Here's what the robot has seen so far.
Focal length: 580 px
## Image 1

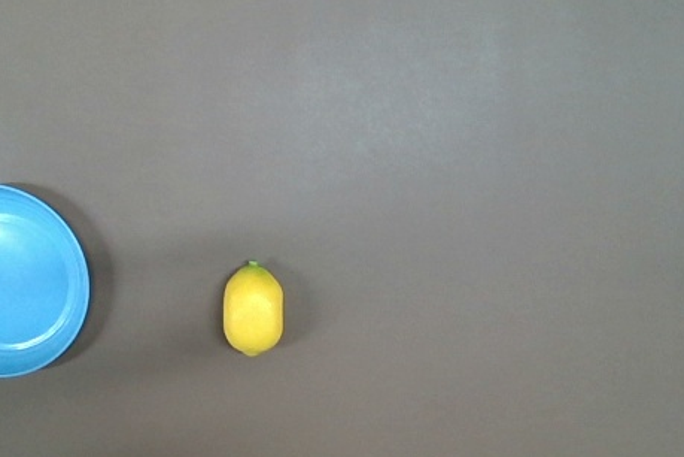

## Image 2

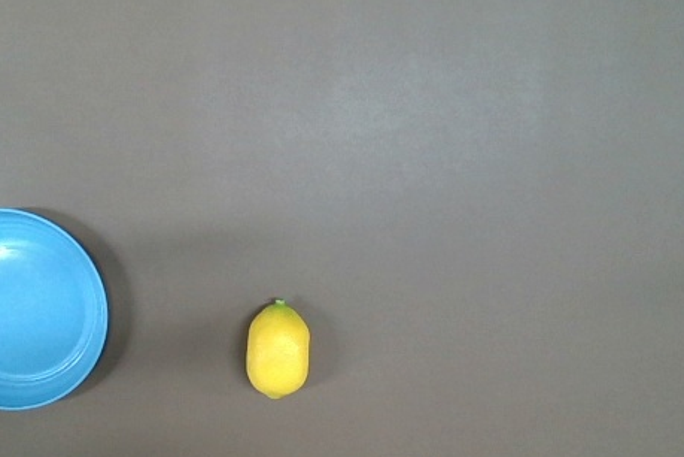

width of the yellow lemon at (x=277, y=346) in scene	6 centimeters
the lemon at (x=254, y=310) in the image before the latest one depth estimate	54 centimeters
